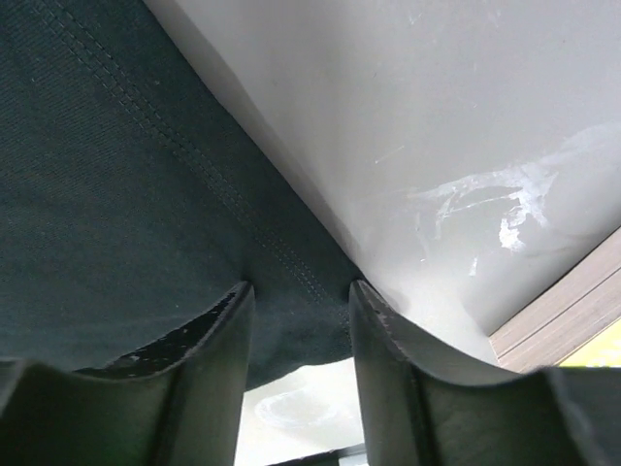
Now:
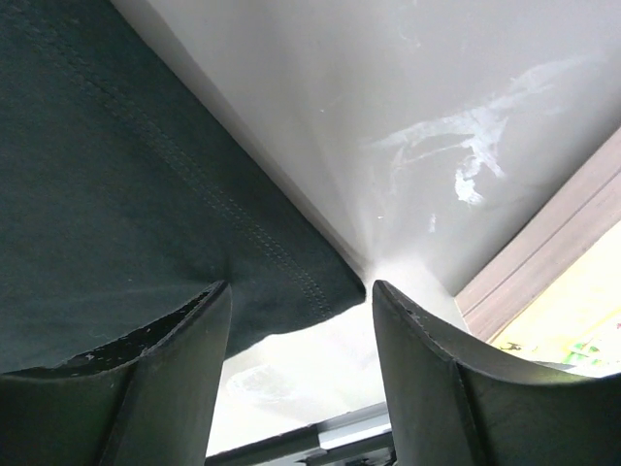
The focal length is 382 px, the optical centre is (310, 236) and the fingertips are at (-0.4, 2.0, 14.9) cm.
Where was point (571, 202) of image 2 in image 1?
[619, 255]
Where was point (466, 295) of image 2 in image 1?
[501, 337]
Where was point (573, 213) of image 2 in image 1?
[618, 267]
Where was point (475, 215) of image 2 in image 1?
[517, 261]
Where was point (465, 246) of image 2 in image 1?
[504, 290]
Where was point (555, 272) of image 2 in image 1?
[600, 325]
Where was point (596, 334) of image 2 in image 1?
out of view
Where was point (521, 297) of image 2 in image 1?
[562, 345]
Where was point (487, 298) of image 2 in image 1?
[524, 342]
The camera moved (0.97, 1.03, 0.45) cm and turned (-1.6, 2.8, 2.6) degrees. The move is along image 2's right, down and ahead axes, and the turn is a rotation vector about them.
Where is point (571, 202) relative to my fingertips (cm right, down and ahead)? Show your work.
Match in image 1: (619, 255)
Lens distortion: small
With the camera's turn undone = (619, 255) rotated by (1.6, -2.8, -2.6) degrees = (589, 231)
Parallax in y = 231 - 202 = 29 px
Pixels from centre = 231 - 236 = -5 px
Depth = (focal length * move down - pixels from centre * move ahead) / parallax = (382 * 1.03 - (-5) * 0.45) / 29 = (393.46 - (-2.25)) / 29 = 395.71 / 29 = 13.6 cm
Right of the camera ≈ 9.5 cm
Down from the camera ≈ -1.2 cm
Offset = (right, down, depth) - fingertips = (9.5, -1.2, 13.6) - (-0.4, 2.0, 14.9) = (9.9, -3.2, -1.3) cm
If I closed now, would that point be between the fingertips? no
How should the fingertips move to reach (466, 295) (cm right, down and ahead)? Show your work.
Match in image 1: (501, 337)
Lens distortion: small
With the camera's turn undone = (501, 337) rotated by (1.6, -2.8, -2.6) degrees = (481, 315)
Parallax in y = 315 - 295 = 20 px
Pixels from centre = 315 - 236 = 79 px
Depth = (focal length * move down - pixels from centre * move ahead) / parallax = (382 * 1.03 - 79 * 0.45) / 20 = (393.46 - 35.55) / 20 = 357.91 / 20 = 17.9 cm
Right of the camera = (x - centre x) * depth / focal length = (466 - 310) * 17.9 / 382 = 7.3 cm
Down from the camera = (y - centre y) * depth / focal length = (295 - 236) * 17.9 / 382 = 2.8 cm
Offset = (right, down, depth) - fingertips = (7.3, 2.8, 17.9) - (-0.4, 2.0, 14.9) = (7.7, 0.8, 3.0) cm
If I closed now, would that point be between the fingertips? no
